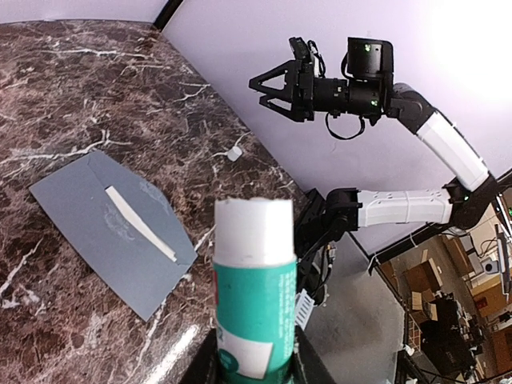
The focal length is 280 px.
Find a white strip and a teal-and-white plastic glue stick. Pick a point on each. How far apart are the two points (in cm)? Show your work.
White strip: pixel (126, 211), depth ≈ 34.5 cm
Teal-and-white plastic glue stick: pixel (254, 267), depth ≈ 6.5 cm
Offset across the image ≈ 16.6 cm
Depth offset = 34.5 - 6.5 = 28.0 cm
Straight-line distance = √(offset across the image² + depth offset²) = √(16.6² + 28.0²) = 32.6 cm
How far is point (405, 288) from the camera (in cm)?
297.3
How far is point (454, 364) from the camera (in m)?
2.36
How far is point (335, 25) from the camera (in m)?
0.57
